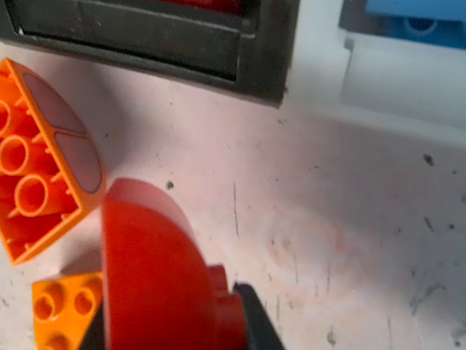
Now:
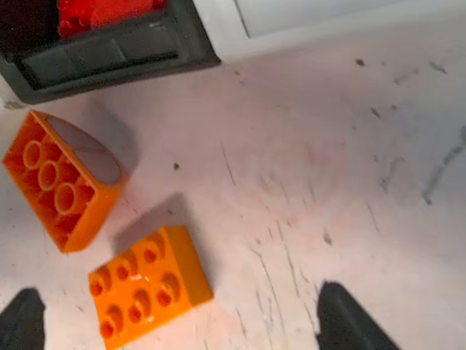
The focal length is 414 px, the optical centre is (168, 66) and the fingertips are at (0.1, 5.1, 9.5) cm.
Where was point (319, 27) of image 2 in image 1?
[428, 128]
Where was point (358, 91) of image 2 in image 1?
[416, 191]
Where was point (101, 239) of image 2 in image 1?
[57, 245]
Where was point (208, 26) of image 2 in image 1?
[296, 65]
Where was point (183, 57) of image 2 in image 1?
[235, 80]
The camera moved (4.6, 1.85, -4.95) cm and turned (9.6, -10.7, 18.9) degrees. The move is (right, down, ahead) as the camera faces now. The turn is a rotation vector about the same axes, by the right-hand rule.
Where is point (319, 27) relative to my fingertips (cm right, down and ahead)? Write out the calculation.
Match in image 1: (428, 128)
Lens distortion: small
Corrected for the turn = (428, 128) rotated by (-9.6, 10.7, -18.9) degrees = (579, 96)
Disparity in x = 579 − 319 = 260 px
Pixels from centre = 579 − 168 = 411 px
Depth = (focal length × move right − pixels from centre × move ahead) / disparity = (414 × 4.6 − 411 × (-4.95)) / 260 = (1904.4 − (-2034.45)) / 260 = 3938.85 / 260 = 15.1 cm
Right of the camera = (x − centre x) × depth / focal length = (319 − 168) × 15.1 / 414 = 5.5 cm
Down from the camera = (y − centre y) × depth / focal length = (27 − 66) × 15.1 / 414 = -1.4 cm
Offset = (right, down, depth) − fingertips = (5.5, -1.4, 15.1) − (0.1, 5.1, 9.5) = (5.4, -6.5, 5.6) cm
Between the fingers? no
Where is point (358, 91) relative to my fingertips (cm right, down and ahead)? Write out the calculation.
Match in image 1: (416, 191)
Lens distortion: small
Corrected for the turn = (416, 191) rotated by (-9.6, 10.7, -18.9) degrees = (602, 174)
Disparity in x = 602 − 358 = 244 px
Pixels from centre = 602 − 168 = 434 px
Depth = (focal length × move right − pixels from centre × move ahead) / disparity = (414 × 4.6 − 434 × (-4.95)) / 244 = (1904.4 − (-2148.3)) / 244 = 4052.7 / 244 = 16.6 cm
Right of the camera = (x − centre x) × depth / focal length = (358 − 168) × 16.6 / 414 = 7.6 cm
Down from the camera = (y − centre y) × depth / focal length = (91 − 66) × 16.6 / 414 = 1.0 cm
Offset = (right, down, depth) − fingertips = (7.6, 1.0, 16.6) − (0.1, 5.1, 9.5) = (7.5, -4.1, 7.1) cm
Between the fingers? no
